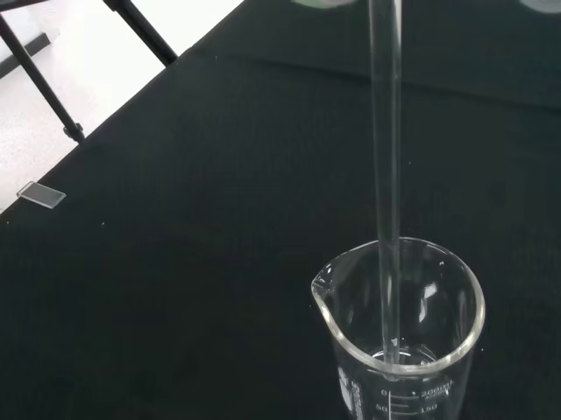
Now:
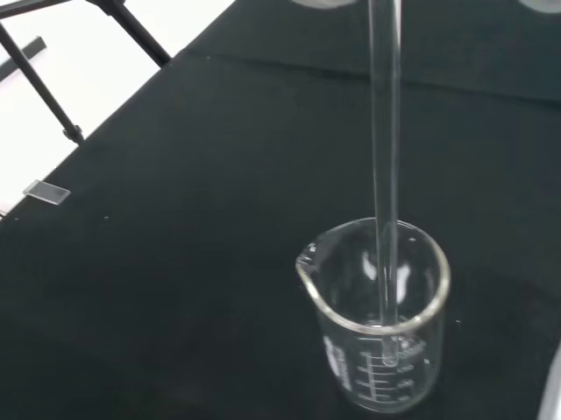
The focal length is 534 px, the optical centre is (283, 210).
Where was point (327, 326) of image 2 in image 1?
[341, 357]
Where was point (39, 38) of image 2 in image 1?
[44, 34]
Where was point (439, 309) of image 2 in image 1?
[473, 345]
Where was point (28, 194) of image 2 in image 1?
[21, 196]
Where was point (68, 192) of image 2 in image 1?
[64, 195]
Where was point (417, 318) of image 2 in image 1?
[448, 357]
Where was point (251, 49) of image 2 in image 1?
[260, 49]
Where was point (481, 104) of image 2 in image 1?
[504, 113]
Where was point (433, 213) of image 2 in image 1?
[453, 229]
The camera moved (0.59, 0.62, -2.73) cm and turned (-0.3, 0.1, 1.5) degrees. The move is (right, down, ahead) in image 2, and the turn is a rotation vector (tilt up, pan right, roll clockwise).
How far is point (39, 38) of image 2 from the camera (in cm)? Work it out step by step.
In image 1: (44, 34)
Lens distortion: small
Corrected for the turn = (44, 34) rotated by (0.3, -0.1, -1.5) degrees = (38, 37)
Disparity in x = 38 - 39 = -1 px, too small to triangulate
Depth ~ 220.2 cm
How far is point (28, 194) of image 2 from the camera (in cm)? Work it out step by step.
In image 1: (21, 196)
Lens distortion: small
Corrected for the turn = (21, 196) rotated by (0.3, -0.1, -1.5) degrees = (19, 200)
Disparity in x = 19 - 28 = -9 px, too small to triangulate
Depth ~ 49.4 cm
